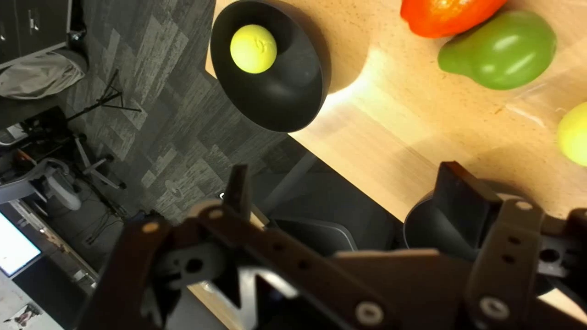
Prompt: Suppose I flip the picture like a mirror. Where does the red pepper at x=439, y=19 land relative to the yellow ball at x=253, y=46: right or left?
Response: Left

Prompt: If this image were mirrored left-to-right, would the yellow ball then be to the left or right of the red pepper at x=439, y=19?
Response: Right

